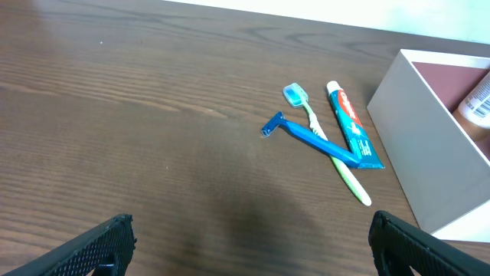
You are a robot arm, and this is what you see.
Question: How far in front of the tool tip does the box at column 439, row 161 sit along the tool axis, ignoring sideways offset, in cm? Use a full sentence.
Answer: Depth-wise, along the approach, the box at column 439, row 161 lies in front of the fingers by 12 cm.

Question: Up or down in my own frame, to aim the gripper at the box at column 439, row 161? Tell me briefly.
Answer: Move the gripper down.

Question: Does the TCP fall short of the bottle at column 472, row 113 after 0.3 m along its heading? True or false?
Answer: false

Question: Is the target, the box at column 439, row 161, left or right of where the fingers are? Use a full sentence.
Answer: To reach the box at column 439, row 161, the hand has to go right.

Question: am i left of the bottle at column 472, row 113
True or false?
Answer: true

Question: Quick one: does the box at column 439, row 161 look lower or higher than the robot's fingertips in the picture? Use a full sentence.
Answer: In the picture, the box at column 439, row 161 appears higher than the robot's fingertips.

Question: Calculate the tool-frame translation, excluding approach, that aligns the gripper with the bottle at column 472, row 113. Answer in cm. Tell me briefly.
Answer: Go 28 cm to the right and 4 cm down.

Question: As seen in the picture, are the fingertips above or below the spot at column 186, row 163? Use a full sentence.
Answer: In the picture, the fingertips are below the spot at column 186, row 163.

